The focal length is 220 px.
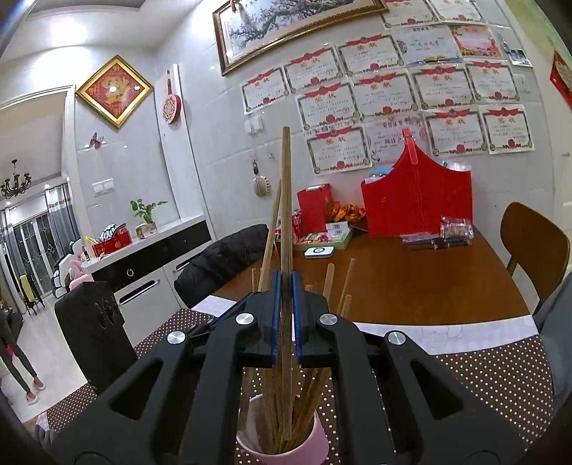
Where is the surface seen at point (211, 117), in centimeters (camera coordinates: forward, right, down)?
(120.7, -47.0, -63.4)

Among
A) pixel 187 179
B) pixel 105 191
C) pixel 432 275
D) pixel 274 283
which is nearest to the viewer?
pixel 274 283

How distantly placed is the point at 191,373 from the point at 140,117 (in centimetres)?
184.3

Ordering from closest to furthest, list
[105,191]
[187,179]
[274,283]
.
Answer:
[274,283], [105,191], [187,179]

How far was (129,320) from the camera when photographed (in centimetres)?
89.1

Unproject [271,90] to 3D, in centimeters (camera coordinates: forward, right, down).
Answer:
(97.6, -8.0, -65.2)

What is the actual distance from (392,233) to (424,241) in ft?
0.456

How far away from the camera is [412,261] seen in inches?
21.24

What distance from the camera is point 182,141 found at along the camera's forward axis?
136.2 cm

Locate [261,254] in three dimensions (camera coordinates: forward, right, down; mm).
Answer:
(911, -105, 140)

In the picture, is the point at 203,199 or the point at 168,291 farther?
the point at 203,199

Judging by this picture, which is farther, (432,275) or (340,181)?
(340,181)

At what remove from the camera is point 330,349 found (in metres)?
0.068

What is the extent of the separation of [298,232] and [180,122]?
1156 mm

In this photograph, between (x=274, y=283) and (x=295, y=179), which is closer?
(x=274, y=283)

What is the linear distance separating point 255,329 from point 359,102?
37.99 inches

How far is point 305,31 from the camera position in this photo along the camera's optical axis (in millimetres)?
761

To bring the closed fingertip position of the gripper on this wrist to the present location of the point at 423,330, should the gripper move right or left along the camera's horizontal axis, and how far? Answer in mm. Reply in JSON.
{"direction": "right", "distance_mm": 238}

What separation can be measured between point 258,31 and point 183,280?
1259mm

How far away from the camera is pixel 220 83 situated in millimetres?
1096

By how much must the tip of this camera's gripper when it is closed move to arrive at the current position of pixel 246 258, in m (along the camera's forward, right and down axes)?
(0.737, -0.165, 0.114)

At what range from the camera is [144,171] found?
4.418 ft

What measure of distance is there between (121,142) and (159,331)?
54.39 inches

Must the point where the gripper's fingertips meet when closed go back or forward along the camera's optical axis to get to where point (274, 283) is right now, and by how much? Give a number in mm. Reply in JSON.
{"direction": "back", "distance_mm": 24}

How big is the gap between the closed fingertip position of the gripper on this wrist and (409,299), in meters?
0.395

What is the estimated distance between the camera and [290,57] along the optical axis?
86.4 centimetres

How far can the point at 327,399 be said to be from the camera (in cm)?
23.5
